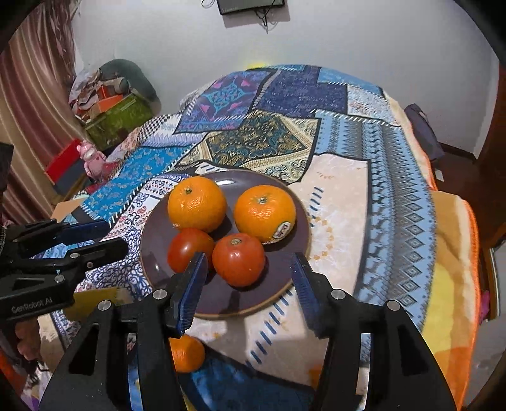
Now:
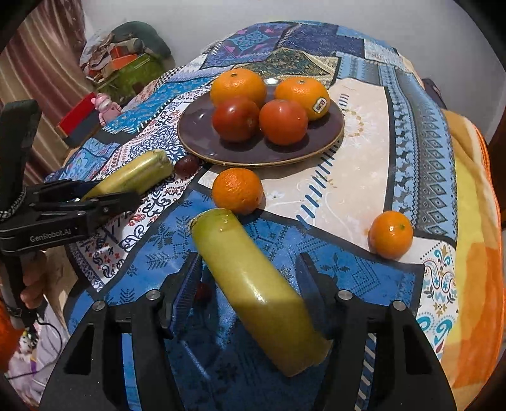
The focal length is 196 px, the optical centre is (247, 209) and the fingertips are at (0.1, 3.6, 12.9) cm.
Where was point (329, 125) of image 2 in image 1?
[294, 244]
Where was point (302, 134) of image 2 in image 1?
[257, 275]
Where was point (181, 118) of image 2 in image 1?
[146, 224]
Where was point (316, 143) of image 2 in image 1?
[274, 280]
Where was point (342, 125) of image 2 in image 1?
[308, 241]
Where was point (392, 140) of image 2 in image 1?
[362, 261]
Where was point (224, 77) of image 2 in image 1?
[179, 193]
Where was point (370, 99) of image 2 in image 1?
[348, 193]
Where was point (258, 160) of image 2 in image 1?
[213, 306]
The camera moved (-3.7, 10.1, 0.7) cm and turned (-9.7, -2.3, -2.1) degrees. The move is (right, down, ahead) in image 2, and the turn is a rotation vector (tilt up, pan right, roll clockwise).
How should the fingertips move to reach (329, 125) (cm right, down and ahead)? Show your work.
In image 1: (294, 244)
Lens distortion: too large to triangulate
Depth ≈ 18.7 cm
Right of the camera ≈ 9.0 cm
Down from the camera ≈ -9.2 cm
Offset = (right, down, depth) − fingertips = (9.0, -9.2, 18.7) − (0.1, 3.6, 12.9) = (8.9, -12.8, 5.8) cm
Between the fingers? no
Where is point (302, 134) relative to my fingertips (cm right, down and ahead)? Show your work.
In image 1: (257, 275)
Lens distortion: too large to triangulate
Depth ≈ 16.6 cm
Right of the camera ≈ 5.0 cm
Down from the camera ≈ -6.9 cm
Offset = (right, down, depth) − fingertips = (5.0, -6.9, 16.6) − (0.1, 3.6, 12.9) = (4.9, -10.5, 3.7) cm
Between the fingers? no
